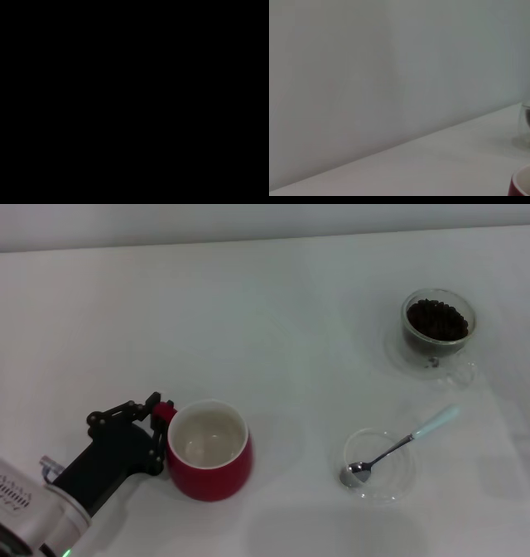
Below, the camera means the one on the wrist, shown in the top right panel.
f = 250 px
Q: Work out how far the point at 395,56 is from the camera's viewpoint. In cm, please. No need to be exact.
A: 54 cm or so.
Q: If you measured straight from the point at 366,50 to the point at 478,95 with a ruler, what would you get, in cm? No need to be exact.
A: approx 39 cm
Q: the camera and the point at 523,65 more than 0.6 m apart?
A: yes
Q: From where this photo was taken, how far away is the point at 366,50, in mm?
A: The point at 366,50 sits about 497 mm away.
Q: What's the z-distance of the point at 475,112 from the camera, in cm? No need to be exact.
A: The camera is 73 cm from the point at 475,112.
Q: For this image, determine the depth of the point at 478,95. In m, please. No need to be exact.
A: I'd estimate 0.73 m.
